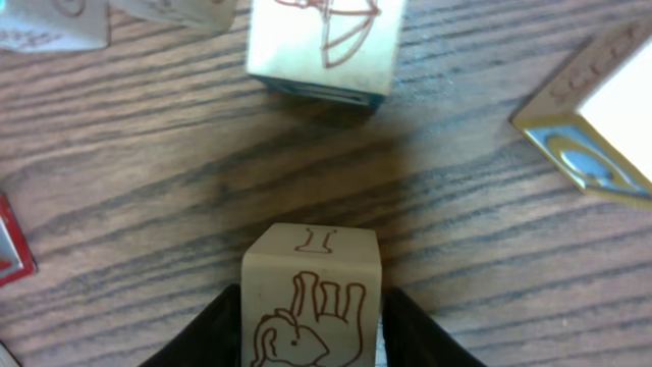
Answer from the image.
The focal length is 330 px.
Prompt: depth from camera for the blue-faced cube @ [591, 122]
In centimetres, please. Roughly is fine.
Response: Maybe 6 centimetres.

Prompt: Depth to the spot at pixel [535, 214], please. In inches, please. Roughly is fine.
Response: 4 inches from the camera.

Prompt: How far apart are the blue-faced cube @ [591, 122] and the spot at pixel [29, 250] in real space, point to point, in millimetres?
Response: ~161 millimetres

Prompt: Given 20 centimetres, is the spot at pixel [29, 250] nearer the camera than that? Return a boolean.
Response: True

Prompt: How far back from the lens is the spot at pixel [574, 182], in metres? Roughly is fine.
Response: Looks like 0.09 metres.

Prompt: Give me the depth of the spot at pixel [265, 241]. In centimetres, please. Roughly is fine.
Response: About 9 centimetres.

